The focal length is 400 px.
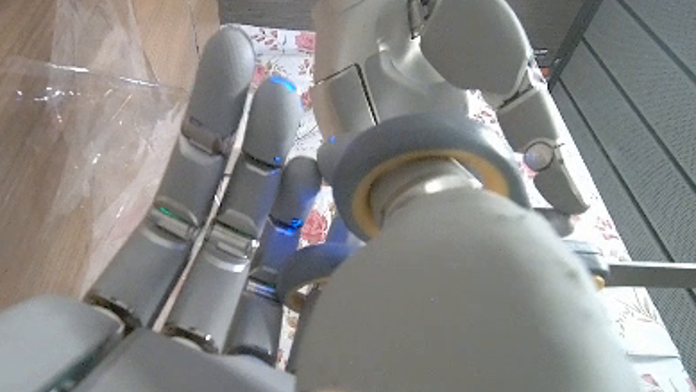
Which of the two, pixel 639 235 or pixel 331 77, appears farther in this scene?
pixel 639 235

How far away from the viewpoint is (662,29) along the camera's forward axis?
1.768 m

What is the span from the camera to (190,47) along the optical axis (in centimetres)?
59.3

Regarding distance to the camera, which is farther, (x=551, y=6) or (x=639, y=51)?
(x=551, y=6)

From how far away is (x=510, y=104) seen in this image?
0.215 meters

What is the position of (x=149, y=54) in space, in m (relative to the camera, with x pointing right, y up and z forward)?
(-0.209, 0.135, 0.414)

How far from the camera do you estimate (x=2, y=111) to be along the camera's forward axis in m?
0.194

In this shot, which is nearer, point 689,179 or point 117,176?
point 117,176

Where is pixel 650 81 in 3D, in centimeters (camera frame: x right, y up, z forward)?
(111.8, 37.7, 177.9)

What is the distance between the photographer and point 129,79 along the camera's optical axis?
329 mm

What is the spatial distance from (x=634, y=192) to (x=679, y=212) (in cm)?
20.8

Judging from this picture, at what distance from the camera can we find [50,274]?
22.6cm

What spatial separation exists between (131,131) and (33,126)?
0.093 m

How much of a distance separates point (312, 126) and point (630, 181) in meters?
1.423

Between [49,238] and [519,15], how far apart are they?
2269 millimetres

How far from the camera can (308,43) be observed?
1.164 m

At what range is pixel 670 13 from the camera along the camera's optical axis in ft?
5.749
